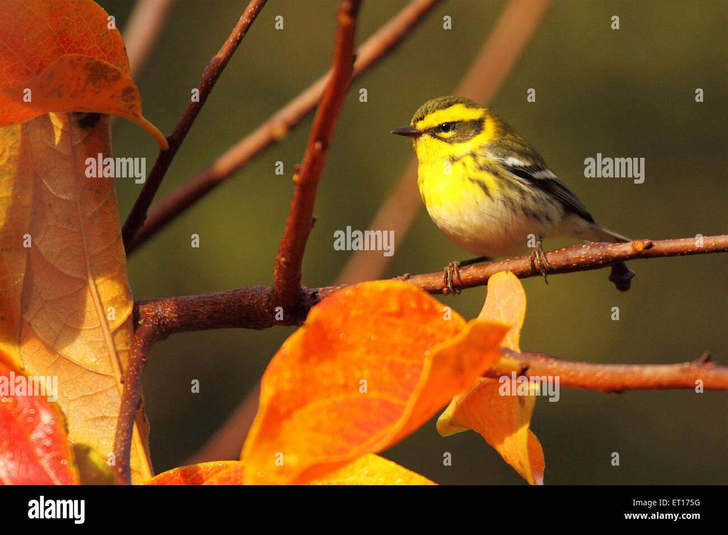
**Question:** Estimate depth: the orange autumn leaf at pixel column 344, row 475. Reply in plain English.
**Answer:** In camera coordinates, the orange autumn leaf at pixel column 344, row 475 has a depth of 0.360 m.

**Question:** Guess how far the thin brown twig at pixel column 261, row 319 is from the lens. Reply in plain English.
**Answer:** From the lens, the thin brown twig at pixel column 261, row 319 is about 0.452 m away.

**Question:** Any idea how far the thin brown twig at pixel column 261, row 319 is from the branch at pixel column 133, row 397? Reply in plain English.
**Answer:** As the crow flies, the thin brown twig at pixel column 261, row 319 to the branch at pixel column 133, row 397 is 0.089 m.

